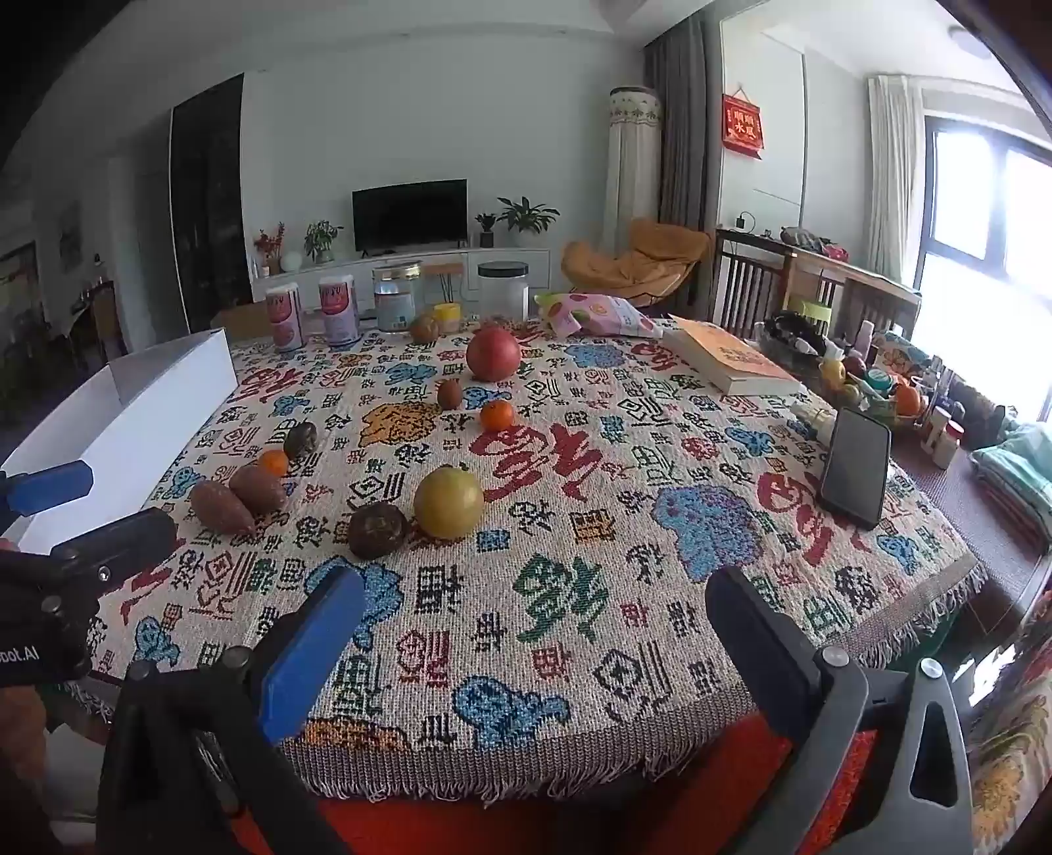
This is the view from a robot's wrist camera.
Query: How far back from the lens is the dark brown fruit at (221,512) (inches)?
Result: 10.1 inches
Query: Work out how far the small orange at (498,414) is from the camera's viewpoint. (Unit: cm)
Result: 40.1 centimeters
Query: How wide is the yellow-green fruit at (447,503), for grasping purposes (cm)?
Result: 4.8 centimeters
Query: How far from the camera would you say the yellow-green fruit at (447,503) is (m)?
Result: 0.268 meters
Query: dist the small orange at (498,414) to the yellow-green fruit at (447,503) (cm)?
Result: 15.3 centimeters
